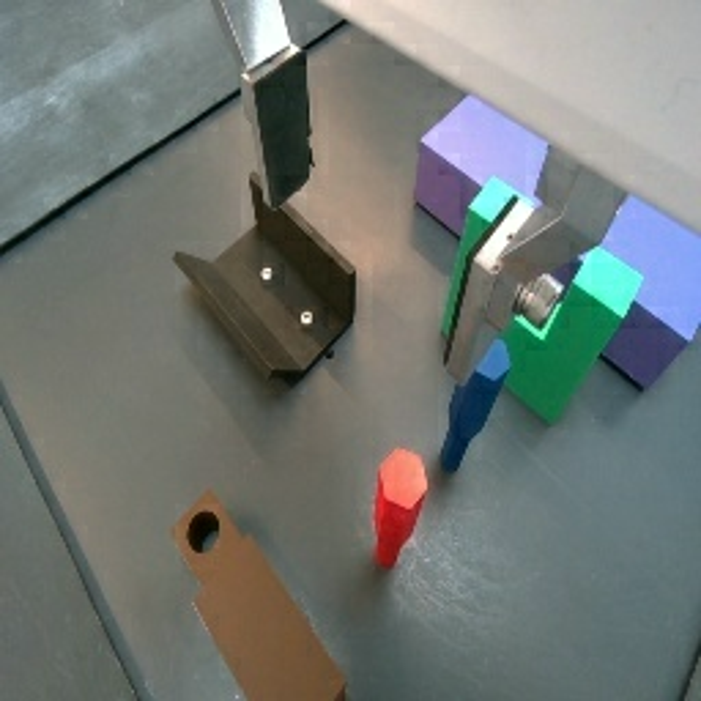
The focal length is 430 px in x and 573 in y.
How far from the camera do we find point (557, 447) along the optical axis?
1.006ft

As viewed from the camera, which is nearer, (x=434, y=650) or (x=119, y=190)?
(x=434, y=650)

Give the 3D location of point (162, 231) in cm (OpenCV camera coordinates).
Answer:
(-16.9, -8.4, 40.1)

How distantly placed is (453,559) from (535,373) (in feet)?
0.369

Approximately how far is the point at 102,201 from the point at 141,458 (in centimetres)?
22.4

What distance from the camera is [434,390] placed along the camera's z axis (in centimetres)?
32.8

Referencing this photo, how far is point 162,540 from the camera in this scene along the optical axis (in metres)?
0.281

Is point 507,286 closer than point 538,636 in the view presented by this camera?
Yes

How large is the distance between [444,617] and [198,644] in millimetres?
150

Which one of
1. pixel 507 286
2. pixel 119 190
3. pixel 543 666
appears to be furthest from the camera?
pixel 119 190

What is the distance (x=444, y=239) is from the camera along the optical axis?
0.395 metres

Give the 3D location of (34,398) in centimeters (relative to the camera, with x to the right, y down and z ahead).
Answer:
(-23.7, 2.8, 32.5)

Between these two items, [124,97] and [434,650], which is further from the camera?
[124,97]

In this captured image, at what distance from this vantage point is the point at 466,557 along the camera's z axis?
275 mm

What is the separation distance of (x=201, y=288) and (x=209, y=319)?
36 millimetres

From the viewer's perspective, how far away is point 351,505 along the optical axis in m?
0.291

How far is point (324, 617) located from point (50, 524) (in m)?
0.182

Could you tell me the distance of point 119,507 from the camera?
29.0 cm

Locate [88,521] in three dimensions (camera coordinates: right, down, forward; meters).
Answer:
(-0.171, 0.087, 0.286)

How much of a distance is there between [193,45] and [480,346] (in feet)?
1.526

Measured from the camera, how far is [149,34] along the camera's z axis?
0.443m

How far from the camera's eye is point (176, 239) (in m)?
0.396

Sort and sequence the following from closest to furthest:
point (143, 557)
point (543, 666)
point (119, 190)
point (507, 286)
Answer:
point (507, 286) < point (543, 666) < point (143, 557) < point (119, 190)
